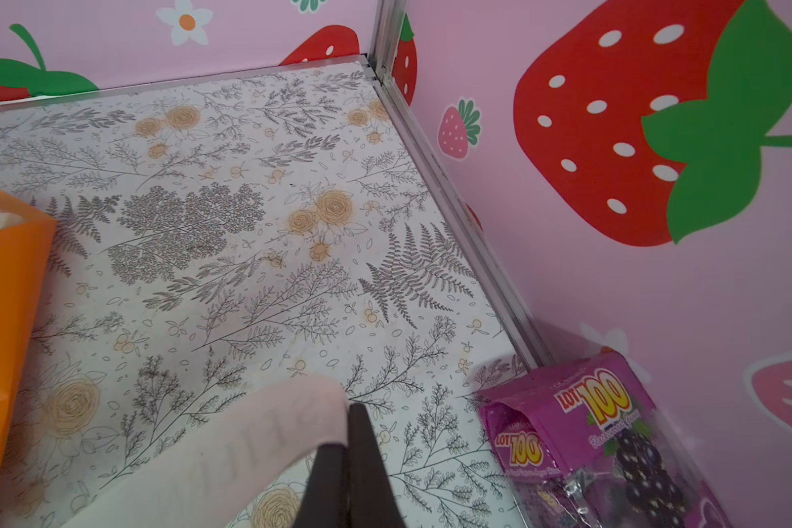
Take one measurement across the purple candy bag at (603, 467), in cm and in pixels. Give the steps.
Actual size ≈ 13.3 cm
Opposite edges: (522, 505), (673, 436)
Apparent size = √((673 − 522)² + (505 − 436)²) = 166 px
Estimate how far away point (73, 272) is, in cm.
31.2
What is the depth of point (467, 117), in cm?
40.9
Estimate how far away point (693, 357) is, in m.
0.241
